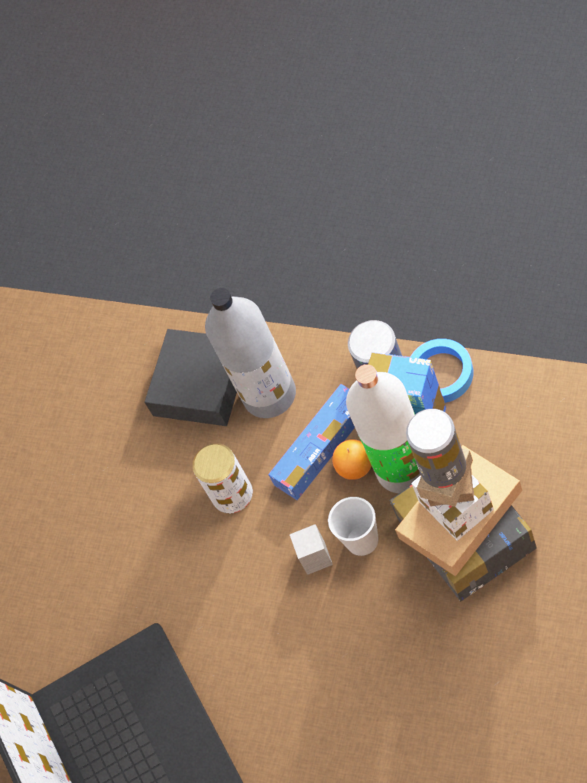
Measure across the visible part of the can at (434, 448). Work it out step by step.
Actual span: about 6.4 cm
Edge pixels: (413, 456), (458, 441)
Span in the image = sqrt((458 - 413)^2 + (456 - 441)^2) = 47 px
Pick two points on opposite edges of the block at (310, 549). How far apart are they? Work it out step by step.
Actual span: about 4.4 cm
Edge pixels: (297, 555), (325, 543)
Span in the image = sqrt((325 - 297)^2 + (555 - 543)^2) = 30 px
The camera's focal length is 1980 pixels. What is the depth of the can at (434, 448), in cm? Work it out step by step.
Depth = focal length * actual span / span in the image = 1980 * 6.4 / 47 = 269.6 cm
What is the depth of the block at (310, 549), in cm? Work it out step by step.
Depth = focal length * actual span / span in the image = 1980 * 4.4 / 30 = 290.4 cm
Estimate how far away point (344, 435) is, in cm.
307.8
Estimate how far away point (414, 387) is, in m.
2.926
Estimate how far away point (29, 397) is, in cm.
325.5
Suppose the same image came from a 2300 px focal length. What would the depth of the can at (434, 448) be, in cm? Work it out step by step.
Depth = focal length * actual span / span in the image = 2300 * 6.4 / 47 = 313.2 cm
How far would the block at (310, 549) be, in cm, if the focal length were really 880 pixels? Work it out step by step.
Depth = focal length * actual span / span in the image = 880 * 4.4 / 30 = 129.1 cm
